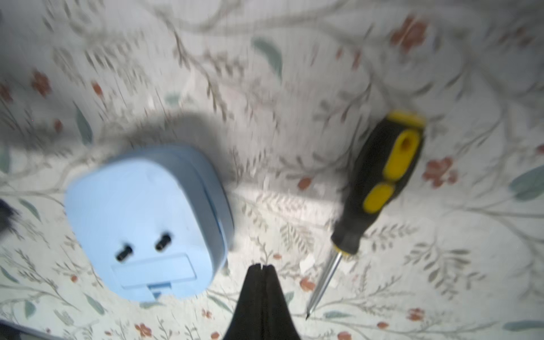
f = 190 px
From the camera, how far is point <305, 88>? 117 mm
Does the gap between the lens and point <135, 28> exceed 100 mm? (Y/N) Y
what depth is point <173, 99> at 132 mm
